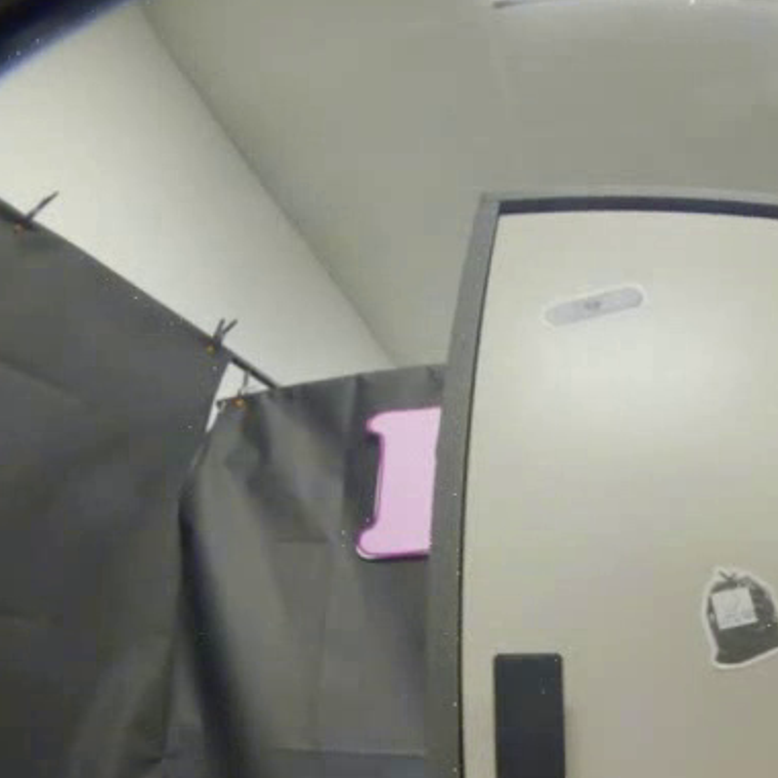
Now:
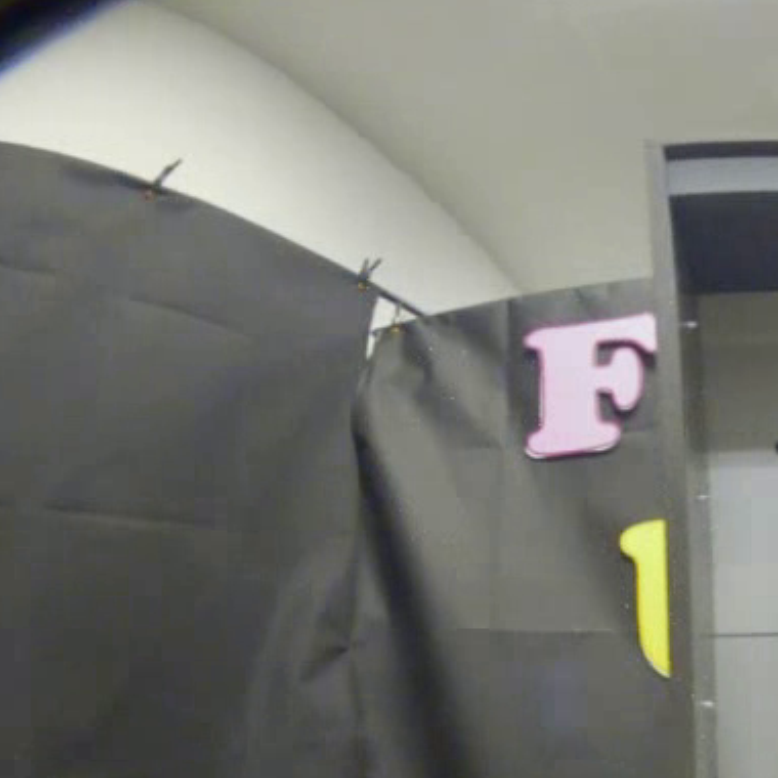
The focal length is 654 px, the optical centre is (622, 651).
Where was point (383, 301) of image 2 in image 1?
[233, 369]
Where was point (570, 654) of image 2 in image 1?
[385, 777]
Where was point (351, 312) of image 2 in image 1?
[197, 379]
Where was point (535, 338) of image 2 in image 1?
[378, 422]
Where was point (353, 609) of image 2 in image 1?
[167, 716]
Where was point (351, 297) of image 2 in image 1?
[199, 362]
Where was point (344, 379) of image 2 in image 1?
[179, 456]
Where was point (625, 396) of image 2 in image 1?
hidden
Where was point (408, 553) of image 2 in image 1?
[224, 656]
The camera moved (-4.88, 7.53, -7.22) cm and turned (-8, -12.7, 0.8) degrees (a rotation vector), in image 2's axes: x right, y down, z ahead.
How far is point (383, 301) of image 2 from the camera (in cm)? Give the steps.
In image 1: (233, 369)
Lens distortion: too large to triangulate
Estimated depth: about 130.9 cm
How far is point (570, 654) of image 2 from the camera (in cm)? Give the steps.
In image 1: (385, 777)
Lens distortion: too large to triangulate
Estimated depth: about 106.5 cm
